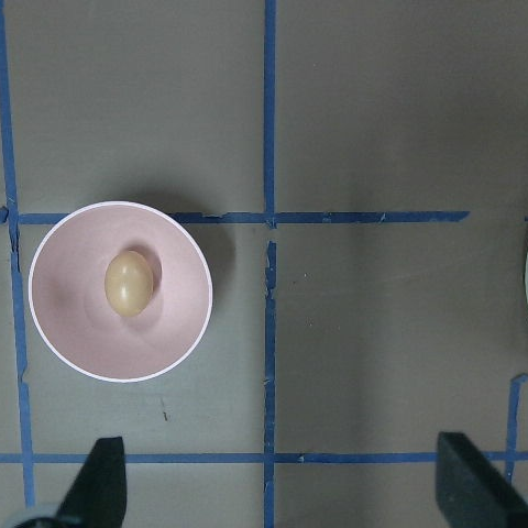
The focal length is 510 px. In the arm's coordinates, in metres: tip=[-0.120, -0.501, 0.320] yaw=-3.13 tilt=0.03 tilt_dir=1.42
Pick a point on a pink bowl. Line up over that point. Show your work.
Pink bowl: pixel (113, 347)
Spot straight below the gripper: (252, 281)
Offset right in the picture: about -0.126 m
Offset up in the picture: about -0.054 m
Picture right, in the arm's axes = (cos(yaw), sin(yaw)) = (cos(-3.13), sin(-3.13)) = (-1.000, -0.012)
Picture up, in the arm's axes = (-sin(yaw), cos(yaw)) = (0.012, -1.000)
Move = offset right * picture right + offset up * picture up = -0.126 * (-1.000, -0.012) + (-0.054) * (0.012, -1.000) = (0.125, 0.056) m
Goal = tip + move = (-0.120, -0.501) + (0.125, 0.056) = (0.005, -0.445) m
Distance to move = sqrt(0.125^2 + 0.056^2) = 0.137 m
Lined up already (within 0.02 m)? 0.137 >= 0.02, so no
